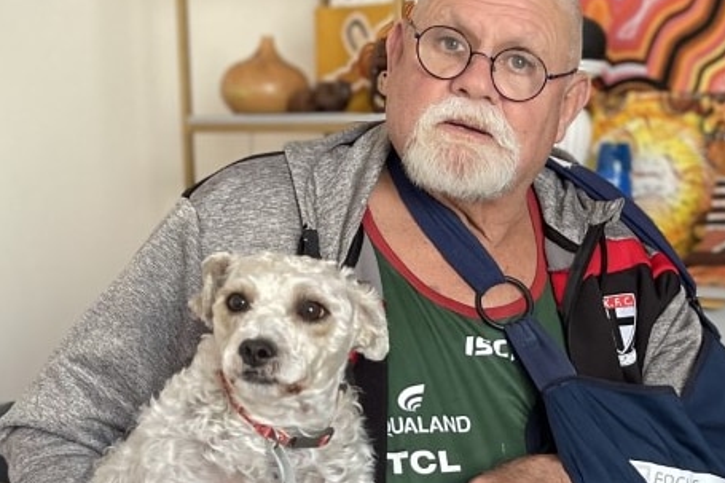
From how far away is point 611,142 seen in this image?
8.36 ft

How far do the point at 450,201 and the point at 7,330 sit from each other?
7.06ft

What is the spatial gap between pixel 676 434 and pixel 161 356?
23.8 inches

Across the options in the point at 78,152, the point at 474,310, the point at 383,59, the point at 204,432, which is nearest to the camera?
the point at 204,432

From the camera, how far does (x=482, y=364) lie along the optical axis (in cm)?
146

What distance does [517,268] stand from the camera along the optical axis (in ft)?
5.15

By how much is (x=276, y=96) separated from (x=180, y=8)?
0.31m

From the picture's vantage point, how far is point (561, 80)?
62.0 inches

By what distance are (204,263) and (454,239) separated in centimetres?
35

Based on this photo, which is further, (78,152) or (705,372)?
(78,152)

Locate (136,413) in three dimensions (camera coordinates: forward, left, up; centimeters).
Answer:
(146, 26, -20)

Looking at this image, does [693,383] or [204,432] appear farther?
[693,383]

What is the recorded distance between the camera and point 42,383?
4.71 feet

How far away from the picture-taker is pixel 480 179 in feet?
4.89

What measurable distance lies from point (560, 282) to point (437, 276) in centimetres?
17

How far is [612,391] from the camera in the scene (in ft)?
4.62

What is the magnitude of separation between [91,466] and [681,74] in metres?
1.60

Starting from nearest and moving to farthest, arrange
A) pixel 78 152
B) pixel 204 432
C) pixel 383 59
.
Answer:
pixel 204 432 < pixel 383 59 < pixel 78 152

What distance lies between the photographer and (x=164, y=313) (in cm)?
145

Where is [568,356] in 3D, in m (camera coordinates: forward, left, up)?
(1.49, -0.25, -0.14)

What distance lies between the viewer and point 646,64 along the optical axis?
2.59 m

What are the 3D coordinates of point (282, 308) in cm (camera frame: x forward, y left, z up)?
(122, 8, -6)
